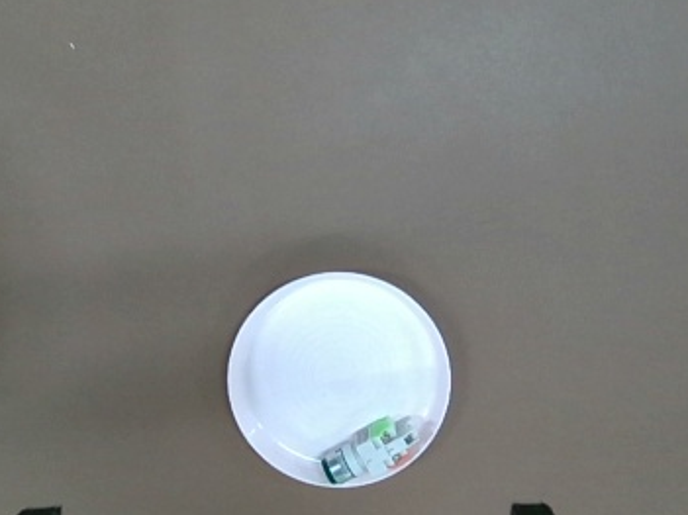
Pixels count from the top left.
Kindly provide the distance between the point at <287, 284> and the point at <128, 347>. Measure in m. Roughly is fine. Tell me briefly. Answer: Close to 0.15 m.
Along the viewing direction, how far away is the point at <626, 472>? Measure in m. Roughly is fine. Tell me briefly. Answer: The camera is 0.66 m from the point at <626, 472>.
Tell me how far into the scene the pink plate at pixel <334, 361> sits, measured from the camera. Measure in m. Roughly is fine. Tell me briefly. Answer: 0.64 m or so.
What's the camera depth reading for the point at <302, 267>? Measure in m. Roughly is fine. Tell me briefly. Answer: Close to 0.63 m.
